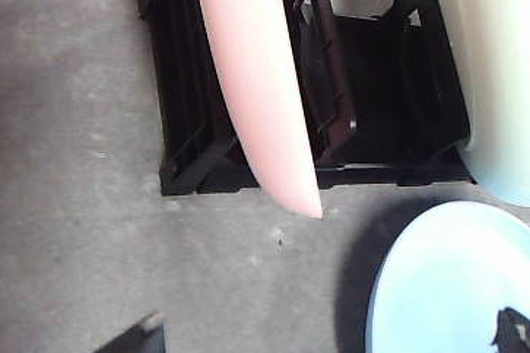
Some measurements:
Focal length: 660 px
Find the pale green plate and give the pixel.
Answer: (497, 25)
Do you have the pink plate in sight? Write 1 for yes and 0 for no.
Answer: 1
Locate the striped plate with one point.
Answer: Not in this picture
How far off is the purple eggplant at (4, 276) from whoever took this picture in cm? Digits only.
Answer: Can't see any purple eggplant
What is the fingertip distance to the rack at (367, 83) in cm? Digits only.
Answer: 32.4
